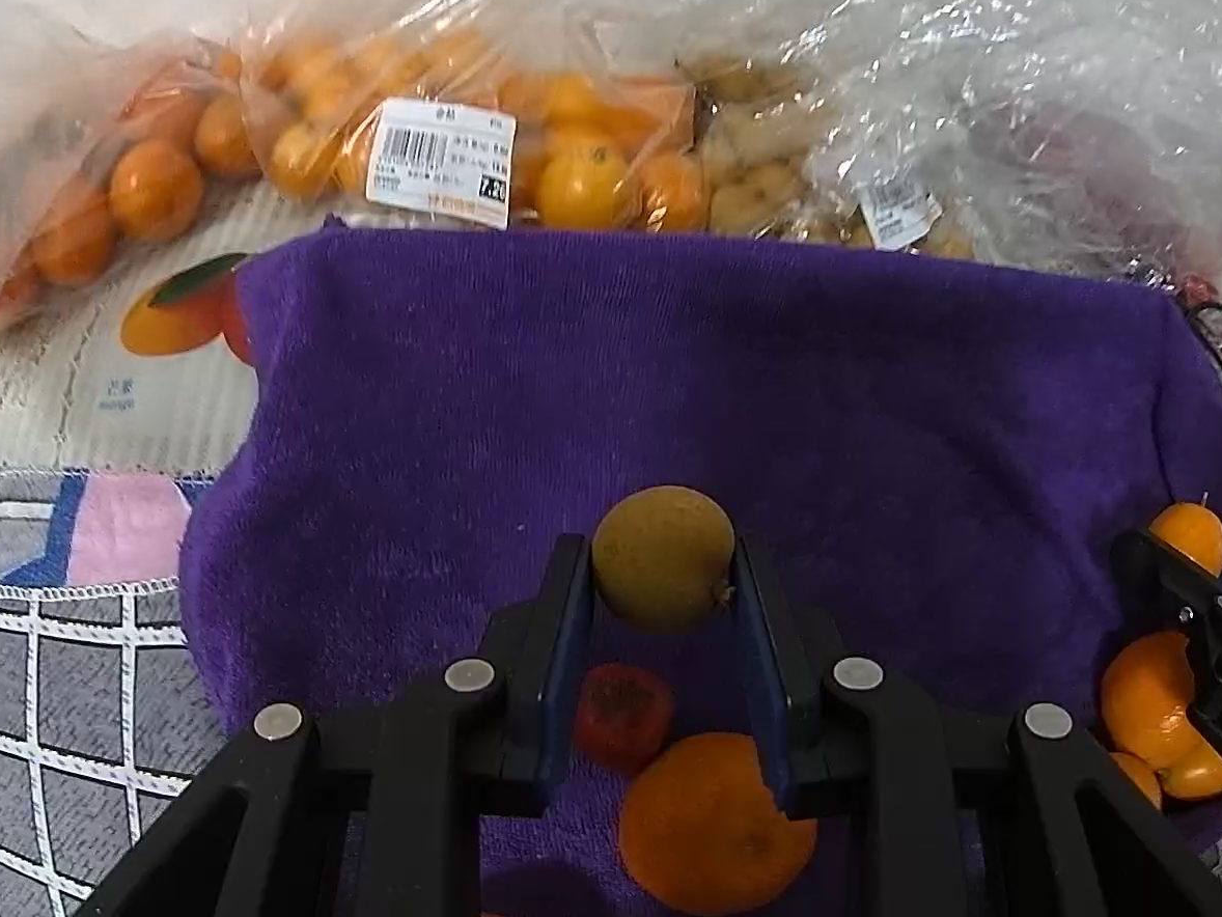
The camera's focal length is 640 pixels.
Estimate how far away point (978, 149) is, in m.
0.191
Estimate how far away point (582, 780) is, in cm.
12.5
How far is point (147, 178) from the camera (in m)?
0.171
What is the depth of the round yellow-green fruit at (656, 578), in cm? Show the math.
Physical span ≈ 2.7 cm
Edge pixels: (648, 631), (672, 486)
Span in the image = √((672 - 648)² + (631 - 486)²) = 147 px
Distance from the camera = focal length × physical span / span in the image = 640 × 2.7 / 147 = 11.8 cm
